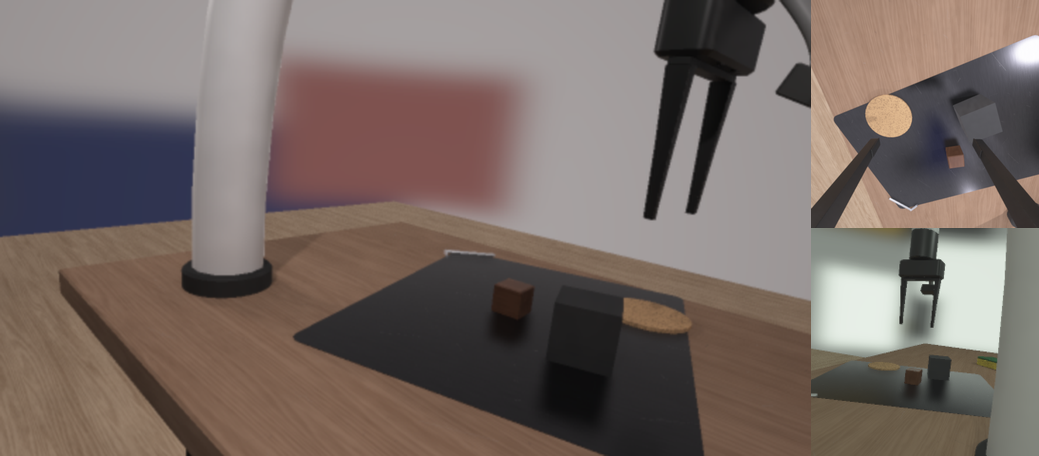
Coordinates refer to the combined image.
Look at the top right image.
Question: To get the block seen at [955, 157] straight ahead of the gripper, up or down in its camera view?
Answer: down

Question: I'm aiming for the hex key seen at [902, 204]: left or right from here?
Answer: left

Question: How should I move, left or right, to get my gripper in line with the block seen at [955, 157]?
Answer: right

Question: How far sideways must you move the gripper to be aligned with the cube seen at [978, 117]? Answer in cm.
Answer: right: 7.5 centimeters

Question: Are my fingertips within 10 centimeters of the coaster seen at [888, 115]? Yes or no?
Answer: no

